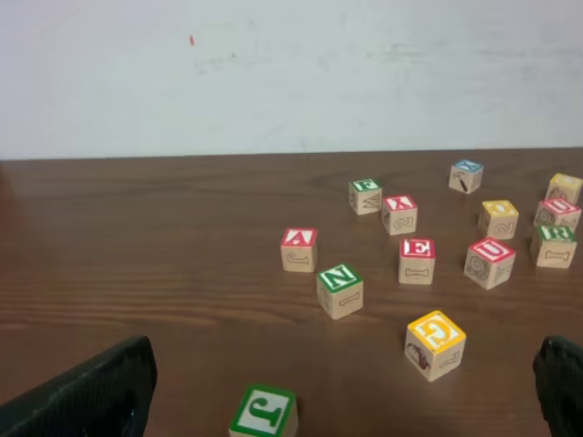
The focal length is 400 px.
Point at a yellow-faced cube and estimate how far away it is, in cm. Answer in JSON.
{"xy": [499, 216], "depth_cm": 39.7}
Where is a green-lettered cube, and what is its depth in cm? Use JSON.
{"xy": [340, 281], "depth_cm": 31.9}
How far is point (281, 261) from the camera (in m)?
0.390
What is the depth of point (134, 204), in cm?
49.5
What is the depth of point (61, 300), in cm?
35.0
